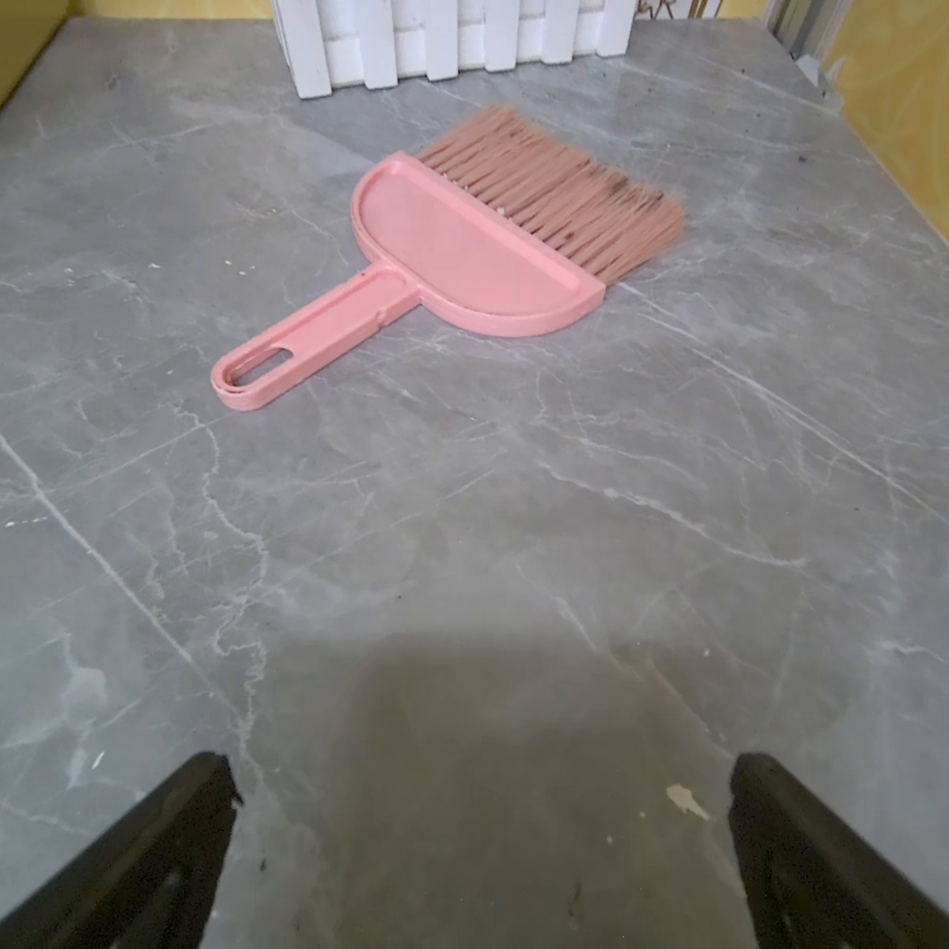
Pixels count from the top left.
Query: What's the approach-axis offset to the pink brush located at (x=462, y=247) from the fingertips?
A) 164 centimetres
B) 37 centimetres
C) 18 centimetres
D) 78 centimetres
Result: C
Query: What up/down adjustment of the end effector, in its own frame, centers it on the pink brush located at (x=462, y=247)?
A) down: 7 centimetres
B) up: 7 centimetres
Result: B
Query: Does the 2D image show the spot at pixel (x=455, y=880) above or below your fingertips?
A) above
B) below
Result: B
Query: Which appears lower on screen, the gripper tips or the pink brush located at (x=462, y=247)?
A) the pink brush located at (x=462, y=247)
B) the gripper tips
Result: B
